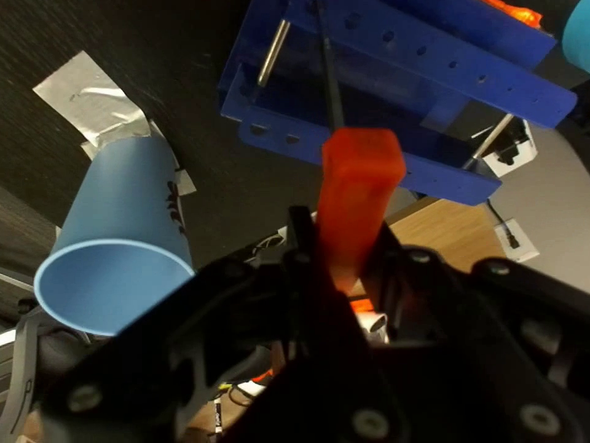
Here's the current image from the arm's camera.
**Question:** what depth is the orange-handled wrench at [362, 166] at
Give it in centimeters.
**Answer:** Estimated at 12.2 centimeters.

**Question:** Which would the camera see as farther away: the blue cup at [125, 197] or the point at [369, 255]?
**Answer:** The blue cup at [125, 197] is deeper.

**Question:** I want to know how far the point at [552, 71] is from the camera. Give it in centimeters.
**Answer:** It's about 35.5 centimeters away.

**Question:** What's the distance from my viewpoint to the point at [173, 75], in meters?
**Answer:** It's about 0.301 meters away.

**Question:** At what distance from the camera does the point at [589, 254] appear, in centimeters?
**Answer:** Looks like 125.5 centimeters.

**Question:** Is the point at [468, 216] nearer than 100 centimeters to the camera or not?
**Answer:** Yes

